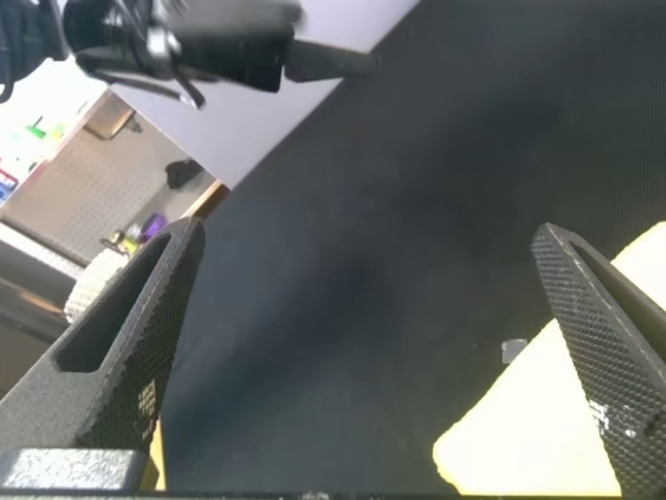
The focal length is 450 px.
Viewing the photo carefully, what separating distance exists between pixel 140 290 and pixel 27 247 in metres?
2.684

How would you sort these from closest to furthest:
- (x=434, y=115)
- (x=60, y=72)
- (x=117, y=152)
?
(x=434, y=115) → (x=60, y=72) → (x=117, y=152)

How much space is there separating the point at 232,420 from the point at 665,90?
42.3cm

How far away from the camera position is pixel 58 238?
239.3 cm

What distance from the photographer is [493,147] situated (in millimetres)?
388

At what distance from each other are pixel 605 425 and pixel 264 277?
0.420m

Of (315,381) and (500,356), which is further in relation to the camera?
(315,381)

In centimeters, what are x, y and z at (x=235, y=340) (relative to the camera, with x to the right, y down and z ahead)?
(-9.9, 9.2, 45.7)

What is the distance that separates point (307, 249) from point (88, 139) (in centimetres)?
217.5

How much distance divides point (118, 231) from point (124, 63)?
234.6cm

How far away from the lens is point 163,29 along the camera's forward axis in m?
0.266

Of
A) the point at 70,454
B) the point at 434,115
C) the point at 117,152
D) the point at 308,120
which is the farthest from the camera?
the point at 117,152

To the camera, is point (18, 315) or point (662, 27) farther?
point (18, 315)

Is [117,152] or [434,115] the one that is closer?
[434,115]

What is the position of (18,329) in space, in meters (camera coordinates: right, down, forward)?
(-1.458, 0.370, 2.078)

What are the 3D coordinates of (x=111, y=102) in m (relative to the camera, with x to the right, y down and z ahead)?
(-1.007, -0.673, 2.053)

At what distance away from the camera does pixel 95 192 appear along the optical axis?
235.8 cm

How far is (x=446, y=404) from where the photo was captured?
282 millimetres

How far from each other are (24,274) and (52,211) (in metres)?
0.341

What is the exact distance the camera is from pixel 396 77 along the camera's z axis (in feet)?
1.851

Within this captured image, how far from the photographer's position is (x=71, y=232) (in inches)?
94.85

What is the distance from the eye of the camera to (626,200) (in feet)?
0.932

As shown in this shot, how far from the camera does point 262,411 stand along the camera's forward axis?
0.377 metres
